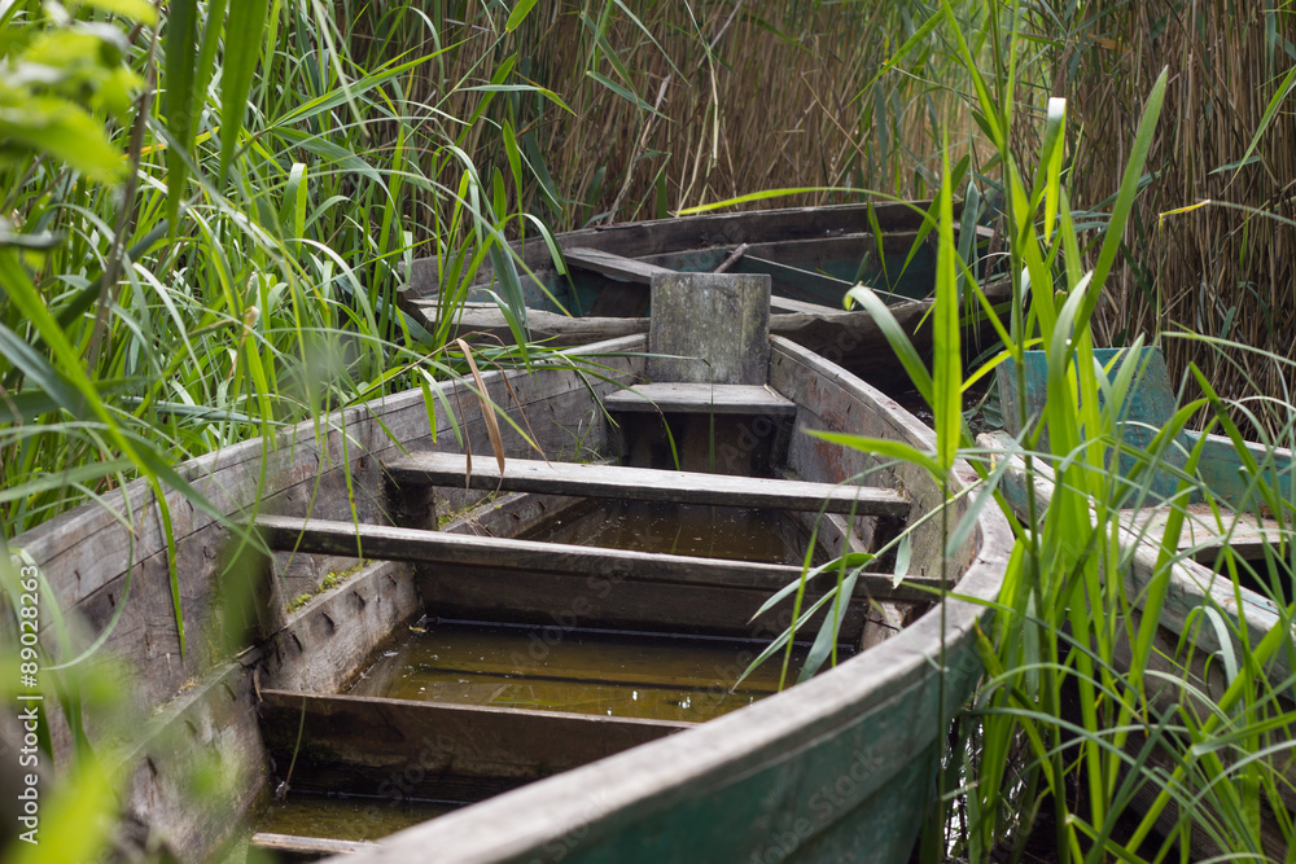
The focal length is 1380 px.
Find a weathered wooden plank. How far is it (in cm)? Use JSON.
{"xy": [544, 557], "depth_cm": 205.3}
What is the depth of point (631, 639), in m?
2.50
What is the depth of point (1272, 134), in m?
2.84
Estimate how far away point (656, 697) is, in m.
2.28
